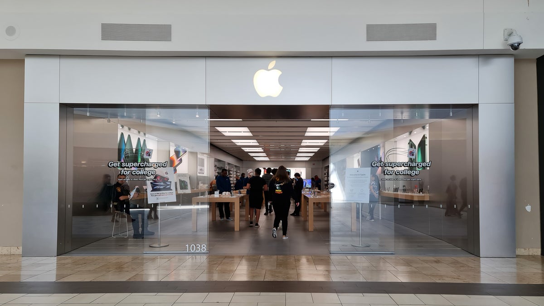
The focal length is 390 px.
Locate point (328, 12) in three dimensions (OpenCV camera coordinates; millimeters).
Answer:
(912, -2278, 6262)

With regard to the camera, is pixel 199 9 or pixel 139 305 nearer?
pixel 139 305

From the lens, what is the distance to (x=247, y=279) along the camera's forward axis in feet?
16.0

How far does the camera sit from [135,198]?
22.4 ft

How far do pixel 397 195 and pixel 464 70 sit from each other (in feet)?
7.82

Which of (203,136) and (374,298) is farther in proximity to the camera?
(203,136)

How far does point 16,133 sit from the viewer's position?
676 centimetres

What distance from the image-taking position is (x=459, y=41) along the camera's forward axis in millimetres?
6051

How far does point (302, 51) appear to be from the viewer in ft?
20.4

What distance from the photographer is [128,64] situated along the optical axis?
6465mm

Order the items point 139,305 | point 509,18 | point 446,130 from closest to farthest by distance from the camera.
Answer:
1. point 139,305
2. point 509,18
3. point 446,130

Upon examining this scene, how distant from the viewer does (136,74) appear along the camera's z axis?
646 cm

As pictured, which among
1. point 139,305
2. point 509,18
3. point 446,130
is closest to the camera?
point 139,305

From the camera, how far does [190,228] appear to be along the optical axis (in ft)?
21.7

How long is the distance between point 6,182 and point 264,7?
5.32 m

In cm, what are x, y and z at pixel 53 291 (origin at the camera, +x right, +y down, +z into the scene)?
(-248, 157, 439)

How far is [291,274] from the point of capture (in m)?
5.13

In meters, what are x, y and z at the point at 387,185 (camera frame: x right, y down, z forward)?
(1.98, 0.56, 6.66)

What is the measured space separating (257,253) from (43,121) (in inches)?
163

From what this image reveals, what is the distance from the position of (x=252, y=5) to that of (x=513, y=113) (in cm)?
456

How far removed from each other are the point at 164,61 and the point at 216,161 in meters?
13.0

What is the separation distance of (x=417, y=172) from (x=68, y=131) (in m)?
6.15

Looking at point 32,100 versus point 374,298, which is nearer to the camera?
point 374,298
